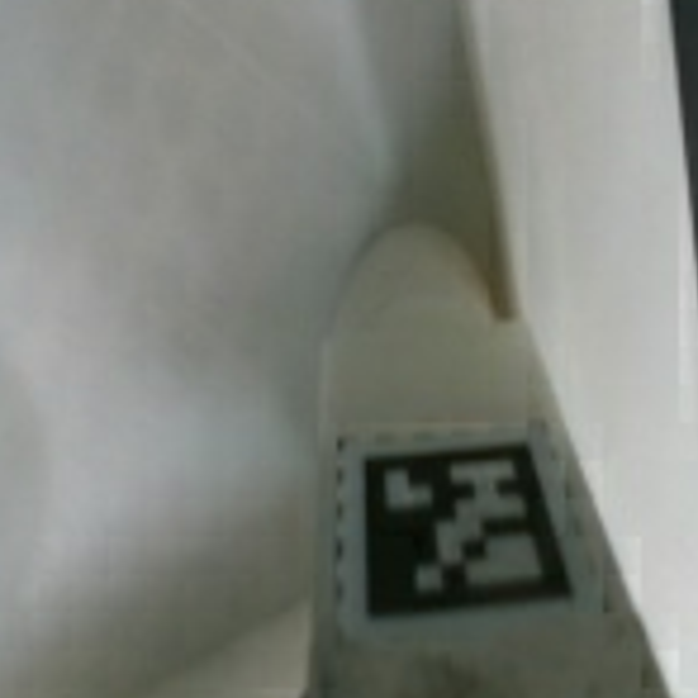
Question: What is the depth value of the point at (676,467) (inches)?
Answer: roughly 4.7 in

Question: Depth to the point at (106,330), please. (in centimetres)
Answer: roughly 14.6 cm

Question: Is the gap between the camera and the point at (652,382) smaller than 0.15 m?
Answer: yes

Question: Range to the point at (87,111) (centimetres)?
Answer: roughly 13.8 cm

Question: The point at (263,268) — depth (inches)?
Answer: roughly 5.6 in

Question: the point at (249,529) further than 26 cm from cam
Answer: no

